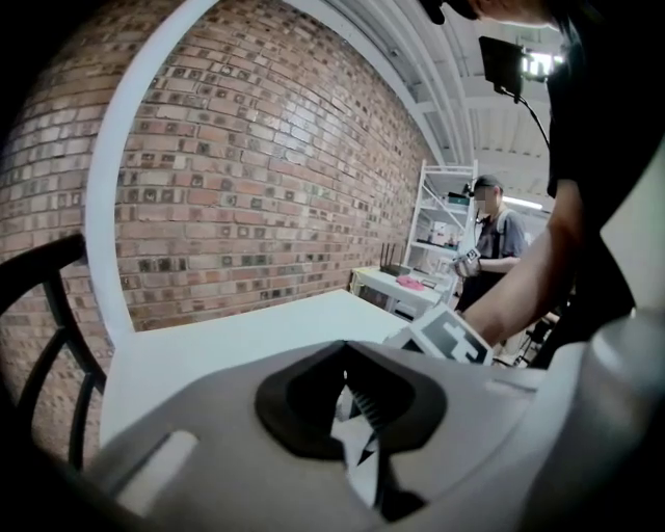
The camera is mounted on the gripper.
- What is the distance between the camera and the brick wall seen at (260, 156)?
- Depth: 54.6 cm.
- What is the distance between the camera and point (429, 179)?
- Depth: 170.1 cm.
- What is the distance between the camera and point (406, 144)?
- Depth: 130.8 cm.
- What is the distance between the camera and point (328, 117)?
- Depth: 68.6 cm.
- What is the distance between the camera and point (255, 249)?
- Depth: 64.7 cm.
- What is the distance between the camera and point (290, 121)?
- Depth: 56.8 cm.
